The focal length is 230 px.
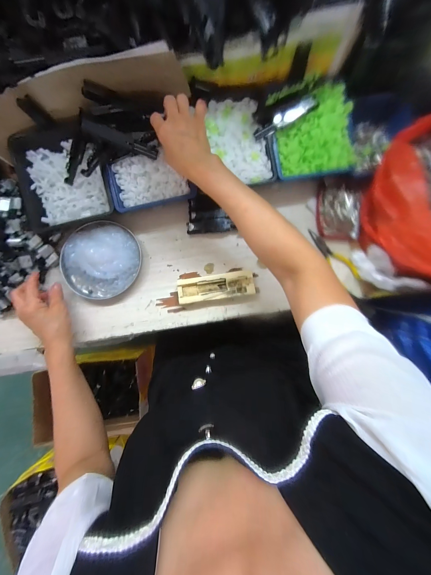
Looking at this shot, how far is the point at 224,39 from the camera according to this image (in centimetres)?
31.7

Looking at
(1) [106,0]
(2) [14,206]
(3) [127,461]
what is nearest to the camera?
(3) [127,461]

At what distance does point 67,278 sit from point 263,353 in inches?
16.10

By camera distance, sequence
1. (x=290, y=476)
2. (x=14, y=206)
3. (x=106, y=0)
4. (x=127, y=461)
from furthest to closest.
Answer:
(x=14, y=206), (x=106, y=0), (x=127, y=461), (x=290, y=476)

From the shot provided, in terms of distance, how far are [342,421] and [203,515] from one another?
0.136 metres

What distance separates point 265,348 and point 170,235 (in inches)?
11.61

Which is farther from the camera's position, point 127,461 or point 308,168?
point 308,168

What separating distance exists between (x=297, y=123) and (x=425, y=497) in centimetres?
49.4

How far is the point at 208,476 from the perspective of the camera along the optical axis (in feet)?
0.712

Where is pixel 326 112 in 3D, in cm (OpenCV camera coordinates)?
(19.5, -30.7, 40.4)

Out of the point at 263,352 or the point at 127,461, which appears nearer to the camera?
the point at 127,461

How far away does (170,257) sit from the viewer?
0.448 metres

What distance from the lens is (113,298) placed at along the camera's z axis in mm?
434

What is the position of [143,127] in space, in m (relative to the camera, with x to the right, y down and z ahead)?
(-0.121, -0.270, 0.391)

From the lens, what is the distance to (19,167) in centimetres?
40.1

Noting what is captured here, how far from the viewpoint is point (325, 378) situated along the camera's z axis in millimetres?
213

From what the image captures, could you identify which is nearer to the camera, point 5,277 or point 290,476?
point 290,476

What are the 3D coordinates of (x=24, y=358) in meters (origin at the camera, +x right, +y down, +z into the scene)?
(-0.344, 0.128, 0.416)

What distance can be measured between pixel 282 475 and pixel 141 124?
503 millimetres

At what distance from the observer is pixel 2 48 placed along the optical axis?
30.3 cm

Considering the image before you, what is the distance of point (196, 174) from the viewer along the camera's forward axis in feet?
1.074

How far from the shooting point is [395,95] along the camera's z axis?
42.5cm

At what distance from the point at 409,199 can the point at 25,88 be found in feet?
2.045
